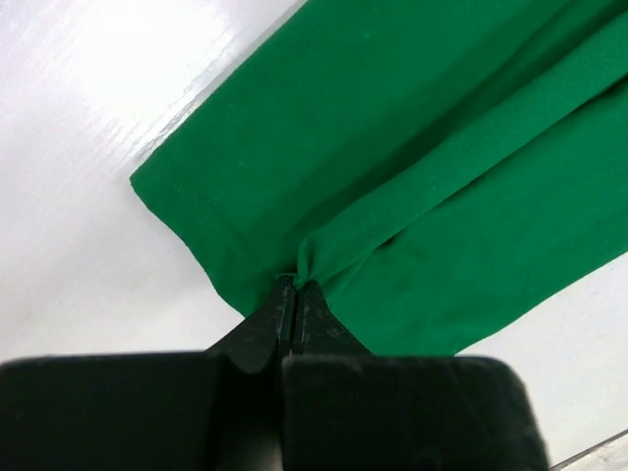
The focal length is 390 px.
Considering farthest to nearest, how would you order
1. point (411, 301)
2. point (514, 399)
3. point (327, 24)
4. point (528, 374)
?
1. point (528, 374)
2. point (411, 301)
3. point (327, 24)
4. point (514, 399)

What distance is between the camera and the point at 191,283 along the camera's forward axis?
0.200m

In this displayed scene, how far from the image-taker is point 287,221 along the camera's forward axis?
0.181 m

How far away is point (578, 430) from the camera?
1.012 ft

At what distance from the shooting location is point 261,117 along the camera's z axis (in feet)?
0.522

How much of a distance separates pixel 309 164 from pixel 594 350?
0.244 meters

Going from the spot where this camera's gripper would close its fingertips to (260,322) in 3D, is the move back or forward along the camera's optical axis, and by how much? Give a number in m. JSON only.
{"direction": "back", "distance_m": 0.052}

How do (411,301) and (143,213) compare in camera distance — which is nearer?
(143,213)

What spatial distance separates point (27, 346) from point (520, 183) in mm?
272

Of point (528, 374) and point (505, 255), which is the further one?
point (528, 374)

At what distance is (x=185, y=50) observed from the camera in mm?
150

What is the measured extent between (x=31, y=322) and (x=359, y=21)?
216 millimetres

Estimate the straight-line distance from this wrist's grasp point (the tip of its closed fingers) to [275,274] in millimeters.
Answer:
44

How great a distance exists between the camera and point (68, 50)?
14.5 cm

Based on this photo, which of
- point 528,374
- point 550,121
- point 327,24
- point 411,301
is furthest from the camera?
point 528,374

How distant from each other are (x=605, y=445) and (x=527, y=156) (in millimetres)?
292

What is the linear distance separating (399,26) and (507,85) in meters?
0.056

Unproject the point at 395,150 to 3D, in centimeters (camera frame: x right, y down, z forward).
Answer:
(3.6, -4.1, 17.3)

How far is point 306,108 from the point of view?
0.160 meters

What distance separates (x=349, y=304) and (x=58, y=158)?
15.1 centimetres

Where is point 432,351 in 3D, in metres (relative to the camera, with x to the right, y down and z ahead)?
(0.068, 0.066, 0.226)

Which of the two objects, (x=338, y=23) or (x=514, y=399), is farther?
(x=338, y=23)

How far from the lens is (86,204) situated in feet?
0.571

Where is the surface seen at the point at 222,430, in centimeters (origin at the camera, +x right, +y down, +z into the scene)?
(-1.1, 2.1, 4.3)

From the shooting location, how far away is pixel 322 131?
0.165 meters

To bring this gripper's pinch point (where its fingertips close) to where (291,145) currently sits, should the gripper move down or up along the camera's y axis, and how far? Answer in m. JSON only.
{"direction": "up", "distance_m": 0.057}

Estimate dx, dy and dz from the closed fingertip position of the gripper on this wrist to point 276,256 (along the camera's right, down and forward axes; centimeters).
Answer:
(-1.4, -0.9, 3.8)
